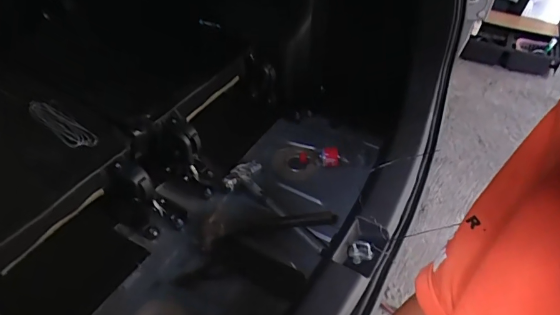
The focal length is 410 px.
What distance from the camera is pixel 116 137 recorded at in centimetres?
94.1

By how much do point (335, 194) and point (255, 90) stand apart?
435 millimetres

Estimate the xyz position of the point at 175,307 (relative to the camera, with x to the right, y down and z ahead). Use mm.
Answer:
(-217, 312, 855)

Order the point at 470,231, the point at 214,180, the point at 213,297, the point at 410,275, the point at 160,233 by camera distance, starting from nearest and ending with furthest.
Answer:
the point at 470,231 → the point at 213,297 → the point at 160,233 → the point at 214,180 → the point at 410,275

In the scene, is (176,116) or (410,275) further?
(410,275)

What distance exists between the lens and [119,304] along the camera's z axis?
855mm

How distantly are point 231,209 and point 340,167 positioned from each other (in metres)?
0.332

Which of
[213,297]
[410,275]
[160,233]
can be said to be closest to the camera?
[213,297]

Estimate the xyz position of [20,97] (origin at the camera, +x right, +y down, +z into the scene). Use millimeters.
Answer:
(-593, -136, 941)

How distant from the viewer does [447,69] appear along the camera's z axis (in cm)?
104.2

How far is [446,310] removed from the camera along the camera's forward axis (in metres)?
0.308

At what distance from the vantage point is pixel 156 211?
100.0cm

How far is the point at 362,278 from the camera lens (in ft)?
2.440

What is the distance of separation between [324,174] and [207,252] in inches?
15.53

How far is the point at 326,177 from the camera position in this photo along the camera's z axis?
3.720ft

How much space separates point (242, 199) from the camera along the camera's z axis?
1.053 m

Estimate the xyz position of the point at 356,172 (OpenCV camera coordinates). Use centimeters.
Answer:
(21.2, 4.2, 114.0)

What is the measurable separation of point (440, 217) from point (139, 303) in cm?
138.9

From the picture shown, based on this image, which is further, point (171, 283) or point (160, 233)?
point (160, 233)

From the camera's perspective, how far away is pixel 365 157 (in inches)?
45.90

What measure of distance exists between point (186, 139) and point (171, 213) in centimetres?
18.5

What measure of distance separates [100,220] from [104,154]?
0.604 ft

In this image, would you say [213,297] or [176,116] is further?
[176,116]
